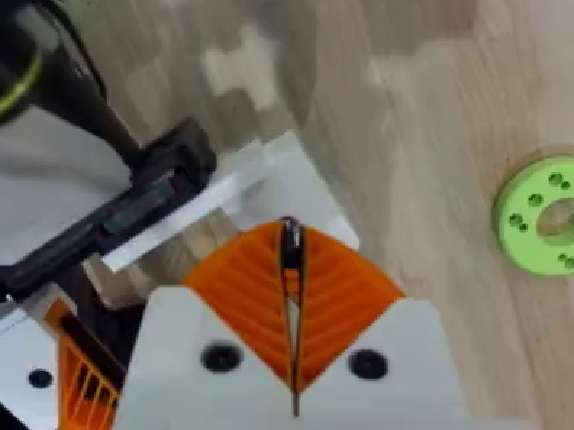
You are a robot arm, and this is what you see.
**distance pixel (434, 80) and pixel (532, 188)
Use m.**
0.103 metres

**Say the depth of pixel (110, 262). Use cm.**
20.1 centimetres

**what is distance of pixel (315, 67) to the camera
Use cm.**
36.5 centimetres

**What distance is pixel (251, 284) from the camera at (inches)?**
5.6 inches

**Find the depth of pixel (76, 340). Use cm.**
24.1 centimetres

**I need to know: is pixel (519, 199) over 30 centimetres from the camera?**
Yep

